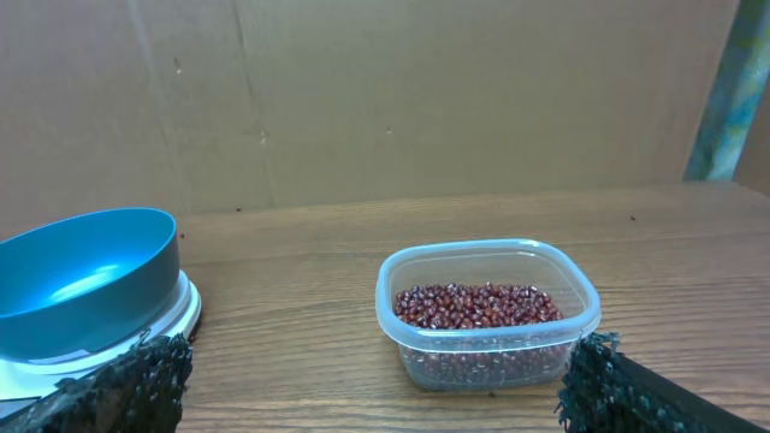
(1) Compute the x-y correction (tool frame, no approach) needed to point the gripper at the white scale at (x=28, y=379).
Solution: Just 28.0 cm to the left and 17.5 cm down.
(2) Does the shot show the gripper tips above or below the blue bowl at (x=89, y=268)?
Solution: In the shot, the gripper tips are below the blue bowl at (x=89, y=268).
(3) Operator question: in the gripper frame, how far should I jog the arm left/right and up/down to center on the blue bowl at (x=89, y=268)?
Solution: To line the gripper up with the blue bowl at (x=89, y=268) in its own frame, it should move 29.9 cm to the left and 14.3 cm down.
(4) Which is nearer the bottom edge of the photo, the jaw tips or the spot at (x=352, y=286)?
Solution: The jaw tips are closer to the bottom edge than the spot at (x=352, y=286).
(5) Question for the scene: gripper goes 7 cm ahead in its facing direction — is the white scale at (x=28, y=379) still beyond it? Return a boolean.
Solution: true
